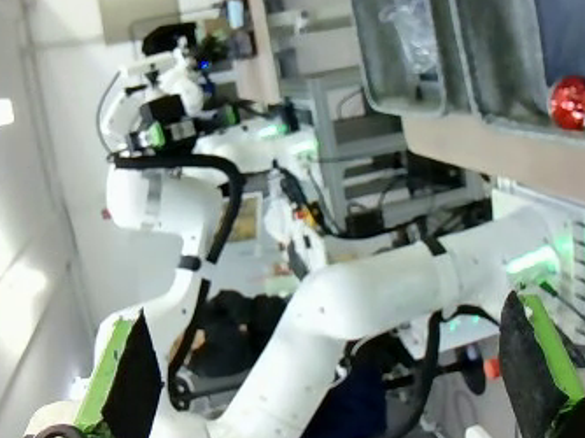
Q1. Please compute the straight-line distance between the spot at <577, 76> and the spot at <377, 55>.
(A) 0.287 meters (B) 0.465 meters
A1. (B) 0.465 meters

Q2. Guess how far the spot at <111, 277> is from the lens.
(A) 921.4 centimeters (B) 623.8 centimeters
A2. (B) 623.8 centimeters

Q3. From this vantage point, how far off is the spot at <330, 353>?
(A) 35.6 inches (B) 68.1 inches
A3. (A) 35.6 inches

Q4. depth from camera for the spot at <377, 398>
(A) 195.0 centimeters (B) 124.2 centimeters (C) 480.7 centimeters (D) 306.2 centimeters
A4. (D) 306.2 centimeters

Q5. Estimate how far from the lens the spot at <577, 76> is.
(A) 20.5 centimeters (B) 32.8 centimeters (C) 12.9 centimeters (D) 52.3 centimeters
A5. (D) 52.3 centimeters

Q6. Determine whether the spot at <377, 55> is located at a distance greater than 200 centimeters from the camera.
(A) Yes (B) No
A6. (B) No

